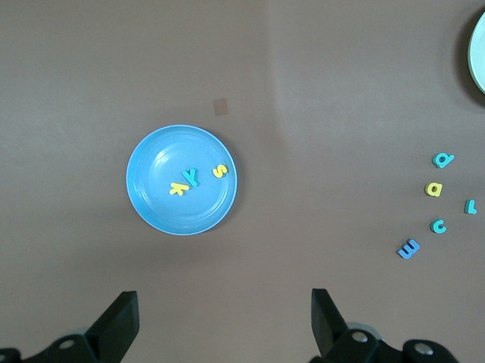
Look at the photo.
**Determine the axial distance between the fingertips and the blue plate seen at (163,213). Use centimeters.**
38.2 cm.

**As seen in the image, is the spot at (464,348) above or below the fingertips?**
Below.

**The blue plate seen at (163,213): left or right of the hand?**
Left.

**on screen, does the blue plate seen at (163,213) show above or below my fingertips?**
Above.

